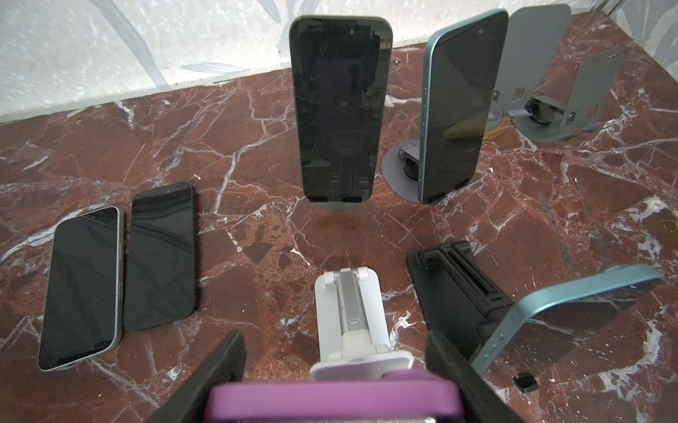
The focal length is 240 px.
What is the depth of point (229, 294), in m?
0.251
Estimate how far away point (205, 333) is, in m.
0.237
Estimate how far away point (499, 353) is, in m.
0.131
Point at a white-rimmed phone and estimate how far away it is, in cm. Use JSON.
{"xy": [83, 307], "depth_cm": 24.1}
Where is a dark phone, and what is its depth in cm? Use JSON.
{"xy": [340, 49], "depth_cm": 16.5}
